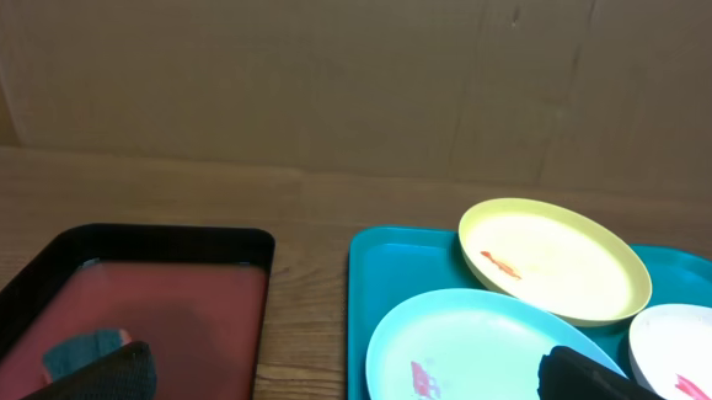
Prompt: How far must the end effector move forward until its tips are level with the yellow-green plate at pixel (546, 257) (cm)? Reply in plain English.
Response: In the pointing direction, the distance still to close between the jaws and the yellow-green plate at pixel (546, 257) is 29.8 centimeters.

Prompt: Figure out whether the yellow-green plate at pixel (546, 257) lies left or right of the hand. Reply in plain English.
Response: Relative to the gripper, the yellow-green plate at pixel (546, 257) is on the right.

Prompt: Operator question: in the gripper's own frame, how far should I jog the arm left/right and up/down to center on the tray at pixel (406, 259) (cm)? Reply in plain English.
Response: Aligning the claw with the tray at pixel (406, 259) in the gripper frame takes 6.0 centimeters to the right and 14.7 centimeters down.

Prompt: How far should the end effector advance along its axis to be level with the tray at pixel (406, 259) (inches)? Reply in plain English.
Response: The along-axis distance from the fingertips to the tray at pixel (406, 259) works out to 11.4 inches.

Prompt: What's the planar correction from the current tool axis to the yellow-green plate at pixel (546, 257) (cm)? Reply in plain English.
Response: The in-plane displacement from the gripper axis to the yellow-green plate at pixel (546, 257) amounts to 21.2 centimeters to the right and 15.0 centimeters down.

